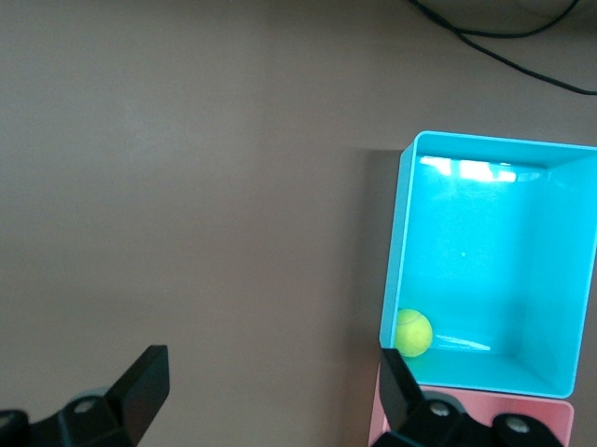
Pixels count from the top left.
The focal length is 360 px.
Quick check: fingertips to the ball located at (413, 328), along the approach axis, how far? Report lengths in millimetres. 327 millimetres
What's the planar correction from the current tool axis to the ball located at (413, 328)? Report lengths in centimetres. right: 17.2 centimetres and down: 12.4 centimetres
